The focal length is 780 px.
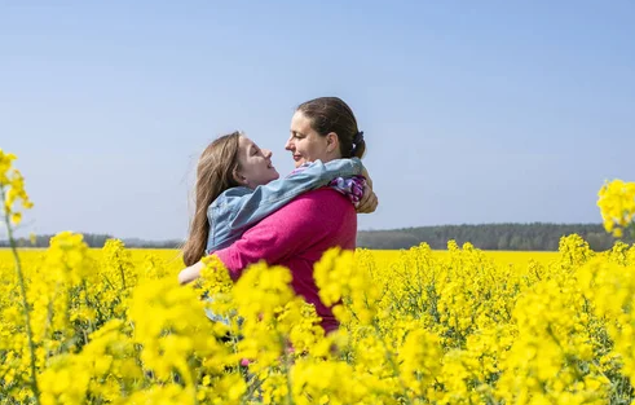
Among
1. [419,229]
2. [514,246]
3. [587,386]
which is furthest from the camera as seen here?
[419,229]

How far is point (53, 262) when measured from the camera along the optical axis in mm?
2490

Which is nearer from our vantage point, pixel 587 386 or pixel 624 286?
pixel 624 286

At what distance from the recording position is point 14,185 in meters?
2.33

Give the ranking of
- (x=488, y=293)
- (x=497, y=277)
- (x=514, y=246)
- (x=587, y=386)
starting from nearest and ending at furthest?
1. (x=587, y=386)
2. (x=488, y=293)
3. (x=497, y=277)
4. (x=514, y=246)

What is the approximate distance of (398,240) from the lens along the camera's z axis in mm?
27835

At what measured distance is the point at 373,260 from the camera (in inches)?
421

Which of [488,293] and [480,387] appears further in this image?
[488,293]

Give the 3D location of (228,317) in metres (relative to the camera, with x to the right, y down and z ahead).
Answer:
(-0.38, 0.49, 3.30)

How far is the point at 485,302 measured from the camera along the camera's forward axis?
7.38 meters

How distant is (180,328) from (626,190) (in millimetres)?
1450

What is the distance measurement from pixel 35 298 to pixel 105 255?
7.07ft

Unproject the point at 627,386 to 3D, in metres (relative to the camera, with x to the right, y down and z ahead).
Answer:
(1.79, 1.06, 4.52)

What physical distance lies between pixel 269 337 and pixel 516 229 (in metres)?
31.7

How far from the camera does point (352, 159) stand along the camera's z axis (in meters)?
4.21

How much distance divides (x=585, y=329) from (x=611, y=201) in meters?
2.60

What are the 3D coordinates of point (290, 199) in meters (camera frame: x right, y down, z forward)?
(-0.14, -0.01, 4.06)

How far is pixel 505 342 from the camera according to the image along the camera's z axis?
3.30 meters

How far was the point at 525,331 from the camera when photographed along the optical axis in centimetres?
243

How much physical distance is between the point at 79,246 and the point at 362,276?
37.2 inches

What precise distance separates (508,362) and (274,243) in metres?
1.67

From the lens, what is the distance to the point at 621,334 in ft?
7.74

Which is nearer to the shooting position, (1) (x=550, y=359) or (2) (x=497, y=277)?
(1) (x=550, y=359)
